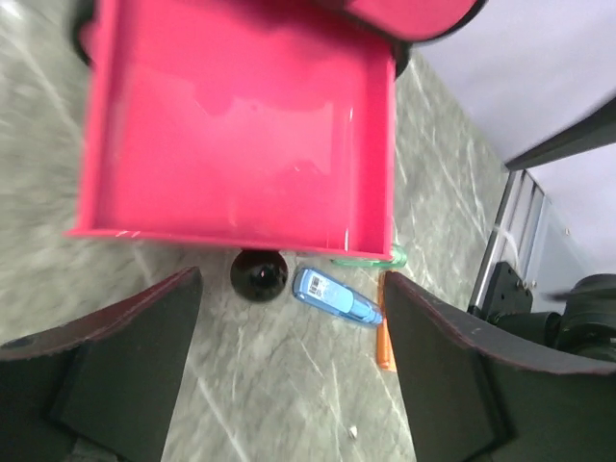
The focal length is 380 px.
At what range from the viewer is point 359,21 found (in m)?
0.213

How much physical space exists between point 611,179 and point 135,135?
0.602m

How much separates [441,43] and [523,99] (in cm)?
13.1

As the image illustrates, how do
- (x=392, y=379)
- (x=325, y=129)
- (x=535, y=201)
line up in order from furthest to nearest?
1. (x=535, y=201)
2. (x=392, y=379)
3. (x=325, y=129)

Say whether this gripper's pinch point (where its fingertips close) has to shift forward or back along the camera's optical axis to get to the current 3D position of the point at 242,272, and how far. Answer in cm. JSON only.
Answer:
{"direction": "forward", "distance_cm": 5.2}

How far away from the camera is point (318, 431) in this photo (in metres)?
0.267

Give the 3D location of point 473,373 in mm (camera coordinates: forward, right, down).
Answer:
(69, 31, 26)

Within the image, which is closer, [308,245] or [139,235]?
[139,235]

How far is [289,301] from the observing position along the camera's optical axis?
0.282m

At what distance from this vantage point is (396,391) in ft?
1.037

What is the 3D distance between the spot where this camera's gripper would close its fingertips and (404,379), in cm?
5.6

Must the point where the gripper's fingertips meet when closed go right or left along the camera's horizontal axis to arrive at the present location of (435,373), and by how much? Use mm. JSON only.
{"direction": "right", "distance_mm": 37}

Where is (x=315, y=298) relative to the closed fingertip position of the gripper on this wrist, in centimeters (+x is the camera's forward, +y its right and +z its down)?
(13.2, 1.2, 3.1)

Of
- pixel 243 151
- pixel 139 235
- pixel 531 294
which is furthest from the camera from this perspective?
pixel 531 294

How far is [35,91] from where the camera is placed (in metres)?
0.223

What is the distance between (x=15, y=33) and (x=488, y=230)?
1.576ft

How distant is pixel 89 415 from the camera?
7.4cm

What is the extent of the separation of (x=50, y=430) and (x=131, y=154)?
14.6 cm

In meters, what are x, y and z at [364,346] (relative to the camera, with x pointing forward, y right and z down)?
(0.310, 0.047, 0.093)

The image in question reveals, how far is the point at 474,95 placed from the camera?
0.515 m

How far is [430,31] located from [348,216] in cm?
12.1

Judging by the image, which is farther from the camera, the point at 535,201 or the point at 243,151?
the point at 535,201

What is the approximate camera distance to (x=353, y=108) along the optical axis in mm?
263

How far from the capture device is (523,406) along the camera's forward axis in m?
0.054

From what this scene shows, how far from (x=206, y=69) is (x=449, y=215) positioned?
313 millimetres

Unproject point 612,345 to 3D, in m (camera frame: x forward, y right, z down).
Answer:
(0.290, 0.238, 0.087)

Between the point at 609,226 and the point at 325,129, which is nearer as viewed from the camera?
the point at 325,129
